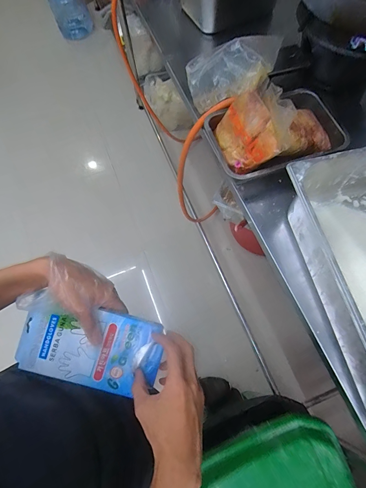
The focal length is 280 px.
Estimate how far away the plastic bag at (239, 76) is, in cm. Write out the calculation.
Edge pixels: (188, 88), (282, 40)
Actual size ≈ 20.5 cm
Apparent size = √((282 - 188)² + (88 - 40)²) = 106 px
Distance from the camera = focal length · actual size / apparent size = 280 · 20.5 / 106 = 54.2 cm
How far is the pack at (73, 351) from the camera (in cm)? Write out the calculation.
Edge pixels: (23, 328), (160, 364)
Actual size ≈ 21.5 cm
Apparent size = √((160 - 23)² + (364 - 328)²) = 142 px
Distance from the camera = focal length · actual size / apparent size = 280 · 21.5 / 142 = 42.4 cm
